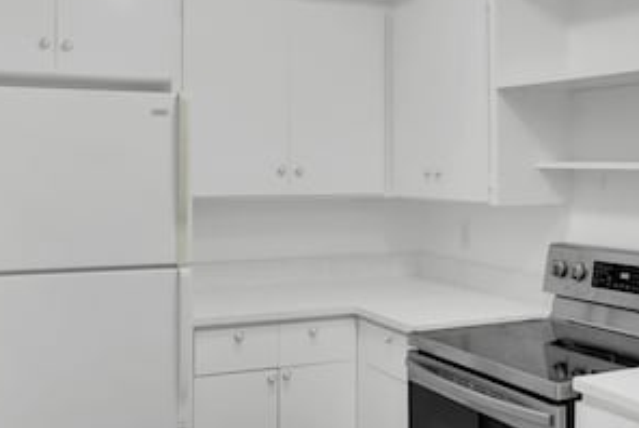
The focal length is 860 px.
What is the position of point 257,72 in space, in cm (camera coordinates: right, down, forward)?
(-24, -56, 341)

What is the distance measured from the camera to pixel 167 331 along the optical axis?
2635 mm

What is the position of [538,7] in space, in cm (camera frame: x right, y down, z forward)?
(77, -72, 294)

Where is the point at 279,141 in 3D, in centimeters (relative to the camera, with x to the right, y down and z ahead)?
(-15, -29, 344)

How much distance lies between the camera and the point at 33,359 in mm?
2493

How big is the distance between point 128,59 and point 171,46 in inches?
6.6

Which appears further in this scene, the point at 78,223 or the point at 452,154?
the point at 452,154

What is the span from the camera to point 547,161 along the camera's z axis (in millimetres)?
2997

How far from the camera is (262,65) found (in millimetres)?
3415

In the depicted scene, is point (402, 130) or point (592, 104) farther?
point (402, 130)

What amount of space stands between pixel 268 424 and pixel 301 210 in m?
1.08

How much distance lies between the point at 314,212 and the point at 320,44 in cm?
77

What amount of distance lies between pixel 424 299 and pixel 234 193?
84 cm

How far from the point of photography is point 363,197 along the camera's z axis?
379cm

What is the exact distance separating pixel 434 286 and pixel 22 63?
72.4 inches

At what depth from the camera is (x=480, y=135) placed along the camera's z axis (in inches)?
118

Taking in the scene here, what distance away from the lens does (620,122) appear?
110 inches

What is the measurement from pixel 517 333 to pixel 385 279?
1.23 m

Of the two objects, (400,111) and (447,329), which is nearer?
(447,329)

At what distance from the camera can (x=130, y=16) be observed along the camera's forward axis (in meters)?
3.23

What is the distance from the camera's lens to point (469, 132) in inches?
120
